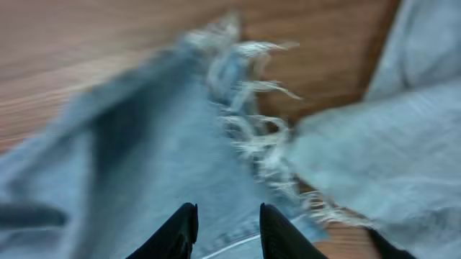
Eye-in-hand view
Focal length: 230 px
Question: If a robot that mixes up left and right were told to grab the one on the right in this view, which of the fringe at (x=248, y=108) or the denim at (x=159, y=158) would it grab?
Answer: the denim

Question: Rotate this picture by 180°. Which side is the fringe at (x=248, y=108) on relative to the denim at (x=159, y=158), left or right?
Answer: left

